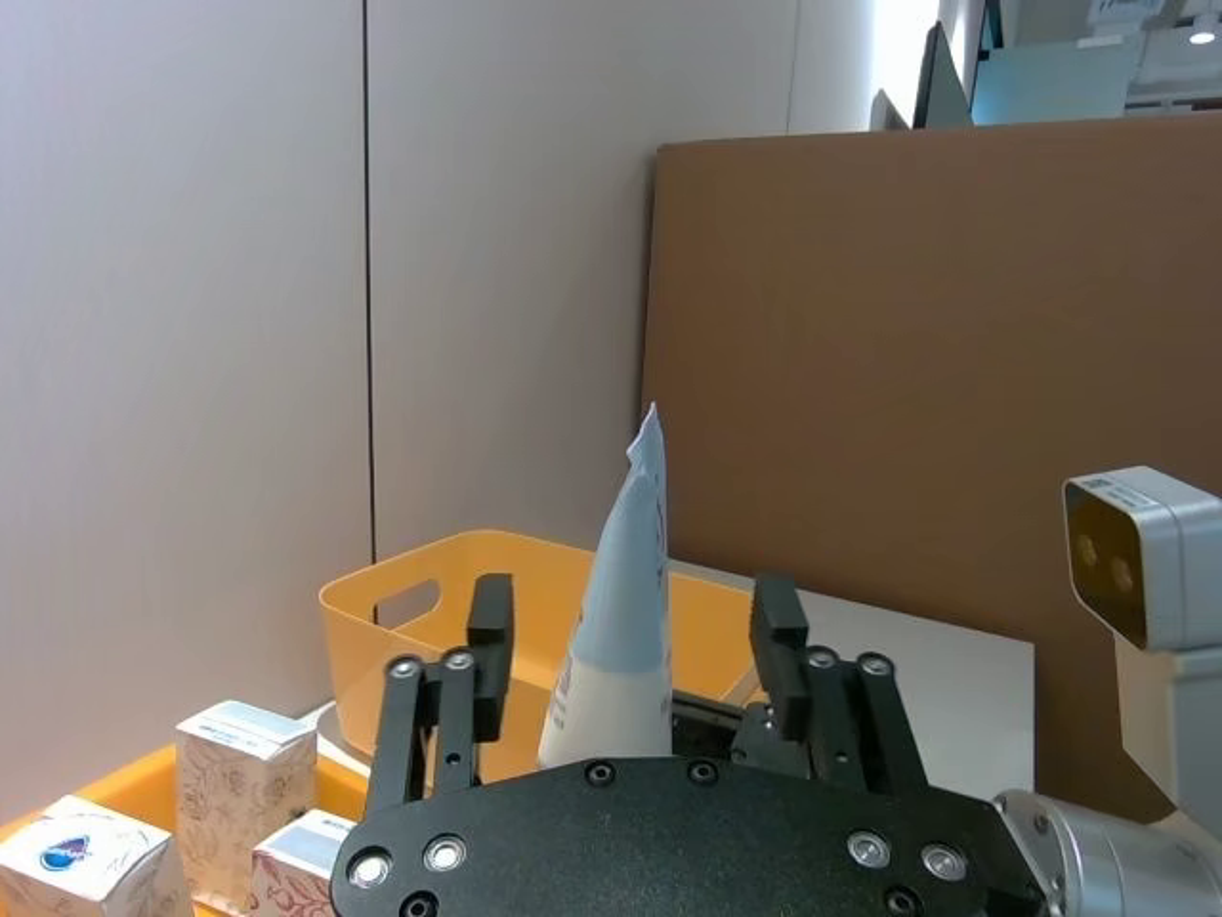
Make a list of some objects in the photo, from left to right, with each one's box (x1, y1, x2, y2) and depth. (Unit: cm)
1. small patterned box: [0, 797, 191, 917], 29.3 cm
2. yellow plastic basket: [0, 745, 367, 917], 39.9 cm
3. small patterned box: [178, 701, 317, 917], 36.9 cm
4. small patterned box: [250, 810, 353, 917], 29.6 cm
5. yellow plastic basket: [321, 531, 758, 781], 60.3 cm
6. brown cardboard panel: [643, 117, 1222, 818], 81.3 cm

